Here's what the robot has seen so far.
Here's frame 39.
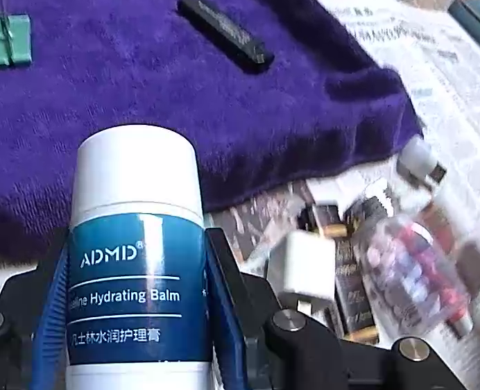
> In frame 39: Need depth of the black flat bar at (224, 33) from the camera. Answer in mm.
271
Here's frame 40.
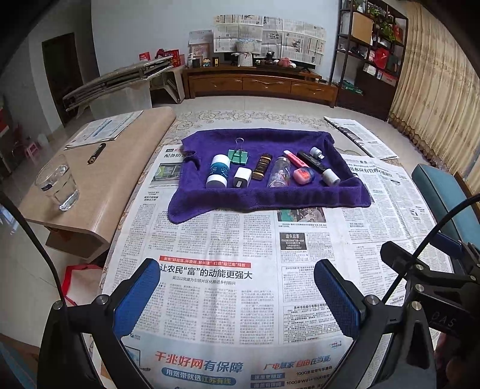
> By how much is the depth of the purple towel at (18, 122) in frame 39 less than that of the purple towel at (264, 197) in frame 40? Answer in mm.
106
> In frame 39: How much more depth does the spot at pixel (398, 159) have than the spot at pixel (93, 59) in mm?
54
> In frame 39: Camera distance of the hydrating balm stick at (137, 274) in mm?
89
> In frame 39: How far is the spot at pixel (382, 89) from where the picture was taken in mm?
264
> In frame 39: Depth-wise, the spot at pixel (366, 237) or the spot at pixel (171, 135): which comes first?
spot at pixel (171, 135)
